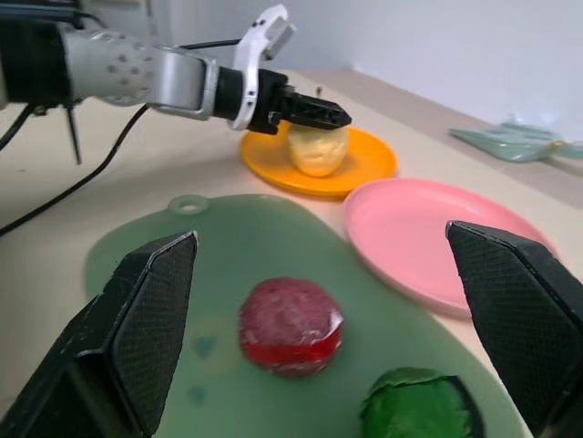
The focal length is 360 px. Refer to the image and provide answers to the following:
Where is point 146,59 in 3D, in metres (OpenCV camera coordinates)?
(-0.115, -0.130, 0.292)

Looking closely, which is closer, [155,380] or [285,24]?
[155,380]

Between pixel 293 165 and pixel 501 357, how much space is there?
0.379 m

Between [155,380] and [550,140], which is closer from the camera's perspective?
[155,380]

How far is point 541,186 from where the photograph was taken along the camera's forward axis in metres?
0.476

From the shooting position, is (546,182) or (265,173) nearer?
(265,173)

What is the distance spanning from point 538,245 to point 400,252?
0.255 meters

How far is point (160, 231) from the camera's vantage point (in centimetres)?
32.1

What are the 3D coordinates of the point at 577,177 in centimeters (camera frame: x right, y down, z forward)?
(42.0, -6.0, 51.3)

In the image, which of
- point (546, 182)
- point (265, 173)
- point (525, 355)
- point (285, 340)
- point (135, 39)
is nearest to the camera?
point (525, 355)

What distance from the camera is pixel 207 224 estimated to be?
0.336 m

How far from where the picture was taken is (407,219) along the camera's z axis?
0.369 meters

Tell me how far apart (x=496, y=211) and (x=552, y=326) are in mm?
344

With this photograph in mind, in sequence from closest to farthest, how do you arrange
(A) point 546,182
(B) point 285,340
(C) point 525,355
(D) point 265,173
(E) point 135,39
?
(C) point 525,355 → (B) point 285,340 → (E) point 135,39 → (D) point 265,173 → (A) point 546,182

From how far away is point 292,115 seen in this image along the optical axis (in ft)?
1.183

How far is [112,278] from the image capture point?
0.069 meters

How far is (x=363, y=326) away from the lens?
25.6 cm

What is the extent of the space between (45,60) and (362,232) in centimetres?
28.8

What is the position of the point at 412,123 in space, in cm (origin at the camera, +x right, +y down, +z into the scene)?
(22.2, -16.9, 63.4)

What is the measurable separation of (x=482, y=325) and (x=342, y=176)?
0.357m

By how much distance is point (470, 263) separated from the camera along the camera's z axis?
88 millimetres

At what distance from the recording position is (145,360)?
0.218ft

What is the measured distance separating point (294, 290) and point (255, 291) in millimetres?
24
